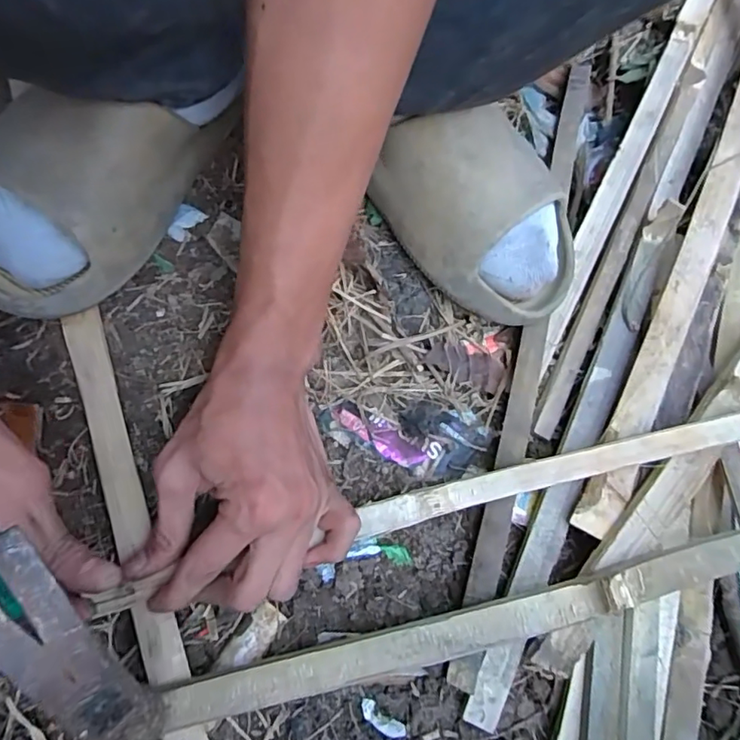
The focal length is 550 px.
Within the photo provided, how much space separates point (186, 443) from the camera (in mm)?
284

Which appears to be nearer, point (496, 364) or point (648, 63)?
point (496, 364)

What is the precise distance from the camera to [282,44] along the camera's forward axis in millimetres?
227

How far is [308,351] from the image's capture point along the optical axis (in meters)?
0.310

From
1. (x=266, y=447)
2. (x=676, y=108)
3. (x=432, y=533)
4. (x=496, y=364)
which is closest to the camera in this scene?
(x=266, y=447)

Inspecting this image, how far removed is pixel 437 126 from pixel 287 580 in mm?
278

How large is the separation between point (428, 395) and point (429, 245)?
0.099 meters

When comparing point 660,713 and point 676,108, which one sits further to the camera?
point 676,108

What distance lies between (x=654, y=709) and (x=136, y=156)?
1.399 feet

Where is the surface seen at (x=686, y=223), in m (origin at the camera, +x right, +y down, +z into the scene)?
(0.215, -0.100, 0.376)

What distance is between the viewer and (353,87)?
0.233 metres

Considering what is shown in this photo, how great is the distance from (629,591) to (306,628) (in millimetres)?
176

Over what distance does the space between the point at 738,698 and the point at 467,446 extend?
0.208 meters

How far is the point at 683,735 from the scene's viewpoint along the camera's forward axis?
0.970ft

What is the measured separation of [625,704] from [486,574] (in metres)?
0.095

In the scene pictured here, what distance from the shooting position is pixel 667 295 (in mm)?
362

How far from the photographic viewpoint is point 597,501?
12.62 inches

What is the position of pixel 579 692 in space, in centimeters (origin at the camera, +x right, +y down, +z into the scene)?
(11.4, 17.6, 30.1)

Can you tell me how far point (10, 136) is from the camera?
0.317m

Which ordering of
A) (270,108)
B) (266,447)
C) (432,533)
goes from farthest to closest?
(432,533)
(266,447)
(270,108)

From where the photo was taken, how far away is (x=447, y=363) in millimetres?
369

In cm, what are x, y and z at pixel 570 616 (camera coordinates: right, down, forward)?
(10.6, 12.9, 29.0)

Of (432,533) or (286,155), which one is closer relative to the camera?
(286,155)
